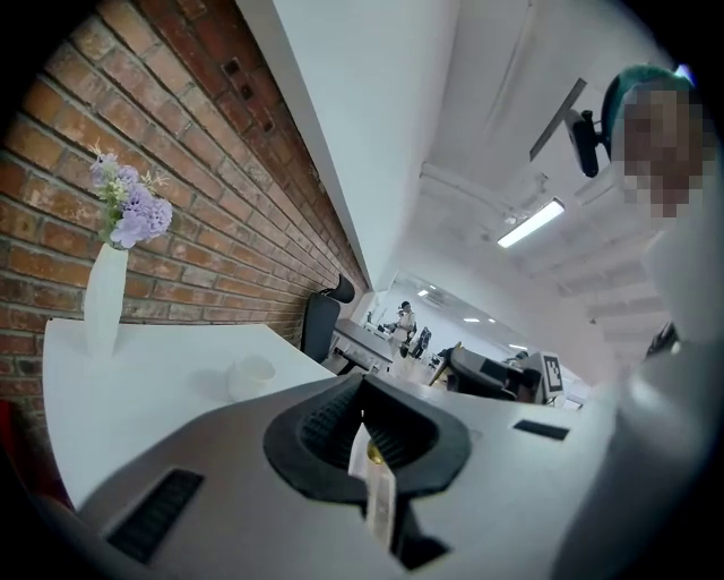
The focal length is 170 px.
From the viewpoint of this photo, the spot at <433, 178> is 181.0 centimetres away.
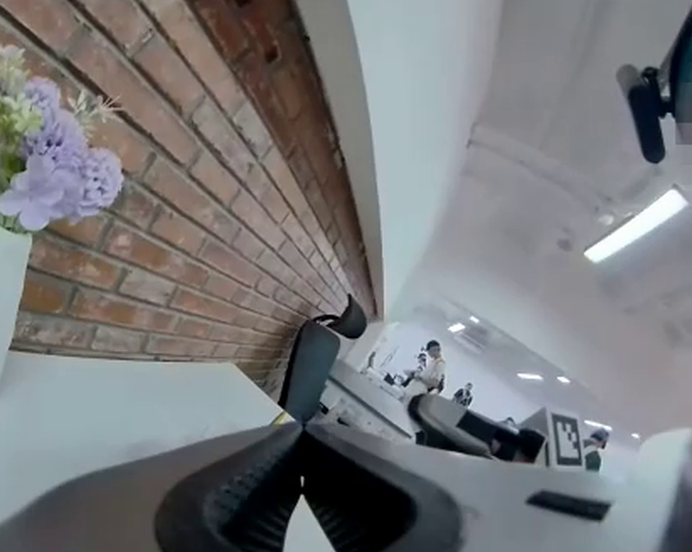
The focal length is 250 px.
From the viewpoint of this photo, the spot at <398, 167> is 79.0 centimetres away.
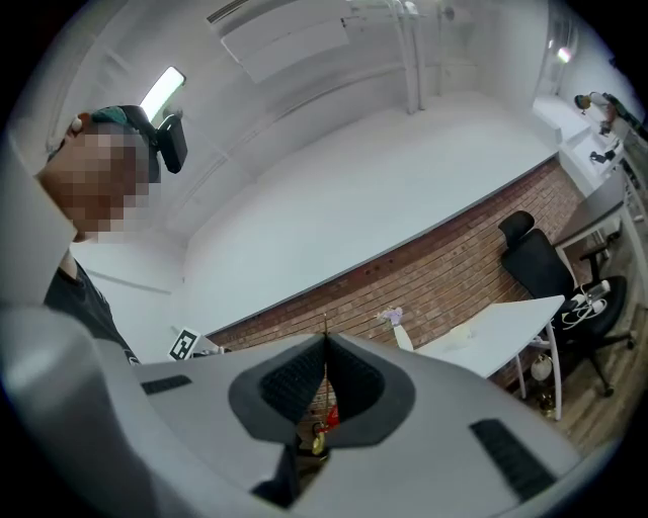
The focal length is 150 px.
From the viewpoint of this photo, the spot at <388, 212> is 106.7 centimetres away.
